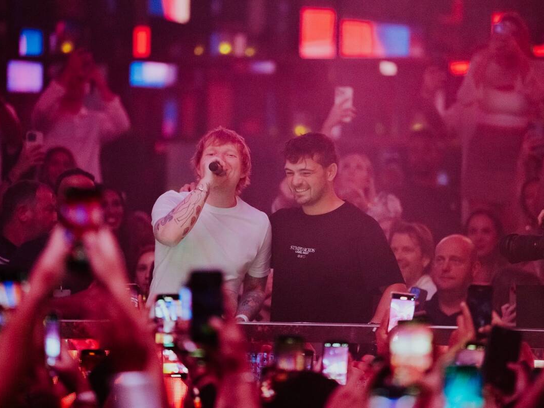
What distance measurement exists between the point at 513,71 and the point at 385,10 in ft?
3.04

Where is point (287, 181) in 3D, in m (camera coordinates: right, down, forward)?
(0.09, -0.13, 10.30)

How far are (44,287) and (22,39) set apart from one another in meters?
8.21

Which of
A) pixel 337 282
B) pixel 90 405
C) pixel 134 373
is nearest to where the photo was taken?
pixel 134 373

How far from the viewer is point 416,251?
1086 cm

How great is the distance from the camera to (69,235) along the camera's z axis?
2.92m

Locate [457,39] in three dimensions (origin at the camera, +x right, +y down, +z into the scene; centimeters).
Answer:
(120, -106, 1110)

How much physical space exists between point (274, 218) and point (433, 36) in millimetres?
1997

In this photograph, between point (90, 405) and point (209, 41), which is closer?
point (90, 405)

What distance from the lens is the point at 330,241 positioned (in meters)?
9.81

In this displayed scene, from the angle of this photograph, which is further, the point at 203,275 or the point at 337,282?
the point at 337,282

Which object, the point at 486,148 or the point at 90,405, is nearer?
the point at 90,405

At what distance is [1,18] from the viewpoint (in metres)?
11.0

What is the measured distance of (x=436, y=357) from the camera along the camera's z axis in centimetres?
439

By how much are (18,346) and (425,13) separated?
331 inches

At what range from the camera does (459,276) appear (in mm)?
10928

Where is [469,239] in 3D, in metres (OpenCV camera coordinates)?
(1.27, 0.23, 11.05)

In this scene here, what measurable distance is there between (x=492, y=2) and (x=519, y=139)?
2.97 ft

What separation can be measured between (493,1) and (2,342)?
335 inches

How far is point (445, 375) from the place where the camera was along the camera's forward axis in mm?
3945

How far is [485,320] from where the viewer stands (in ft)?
17.3

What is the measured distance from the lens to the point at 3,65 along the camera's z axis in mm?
10937

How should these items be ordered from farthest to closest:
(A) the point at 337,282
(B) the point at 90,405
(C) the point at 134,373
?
(A) the point at 337,282 > (B) the point at 90,405 > (C) the point at 134,373
